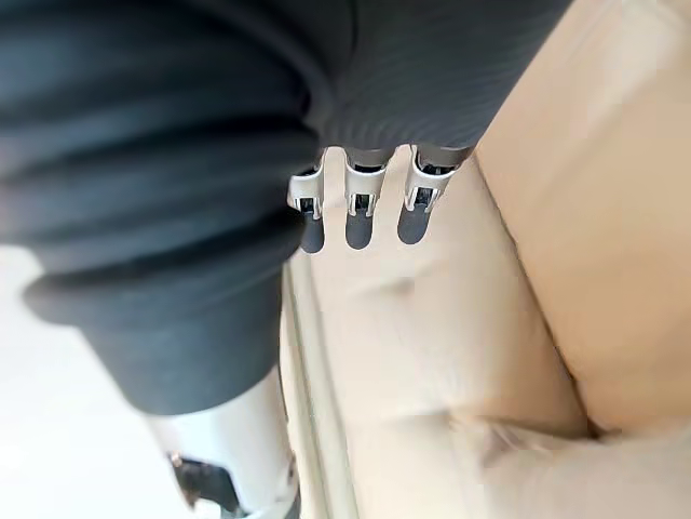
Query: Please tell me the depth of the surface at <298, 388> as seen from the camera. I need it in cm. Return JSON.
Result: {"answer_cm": 64.7}
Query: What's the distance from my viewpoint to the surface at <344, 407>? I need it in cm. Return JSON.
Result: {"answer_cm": 59.6}
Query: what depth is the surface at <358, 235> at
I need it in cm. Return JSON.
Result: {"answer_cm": 19.8}
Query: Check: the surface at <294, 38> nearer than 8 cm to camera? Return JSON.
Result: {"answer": true}
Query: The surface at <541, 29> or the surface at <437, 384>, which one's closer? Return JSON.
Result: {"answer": "surface at <541, 29>"}
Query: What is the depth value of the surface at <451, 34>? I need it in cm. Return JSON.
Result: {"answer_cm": 6.1}
